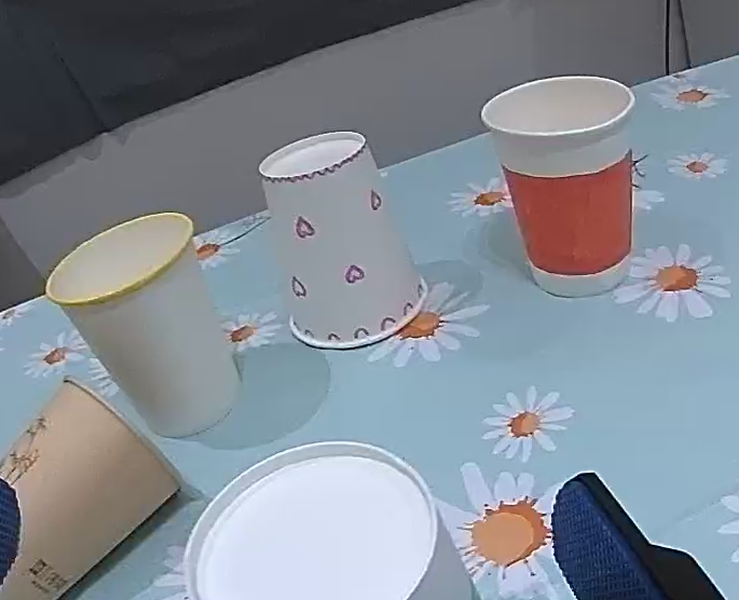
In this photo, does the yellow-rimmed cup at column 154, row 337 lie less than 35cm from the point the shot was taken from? yes
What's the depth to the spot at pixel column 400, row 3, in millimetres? 933mm
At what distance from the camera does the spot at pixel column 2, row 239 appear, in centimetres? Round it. 99cm
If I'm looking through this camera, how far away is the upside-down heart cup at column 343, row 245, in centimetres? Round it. 31cm
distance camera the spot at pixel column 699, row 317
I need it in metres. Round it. 0.28m
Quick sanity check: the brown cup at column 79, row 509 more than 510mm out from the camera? no
